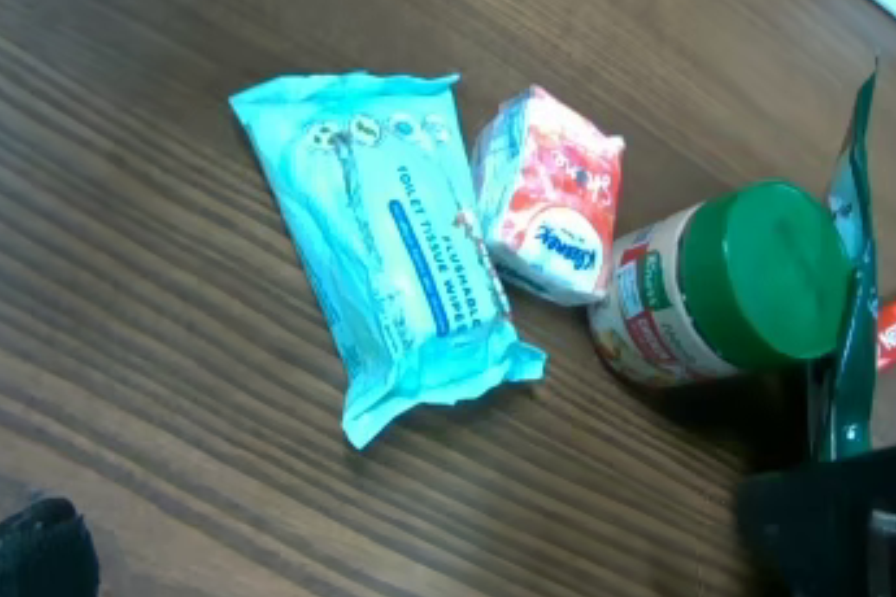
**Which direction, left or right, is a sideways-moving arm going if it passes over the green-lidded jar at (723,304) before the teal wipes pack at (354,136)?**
Left

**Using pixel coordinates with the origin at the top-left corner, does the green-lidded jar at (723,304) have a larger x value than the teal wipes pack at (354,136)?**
Yes

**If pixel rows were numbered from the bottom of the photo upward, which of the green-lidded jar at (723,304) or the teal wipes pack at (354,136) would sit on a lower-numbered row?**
The green-lidded jar

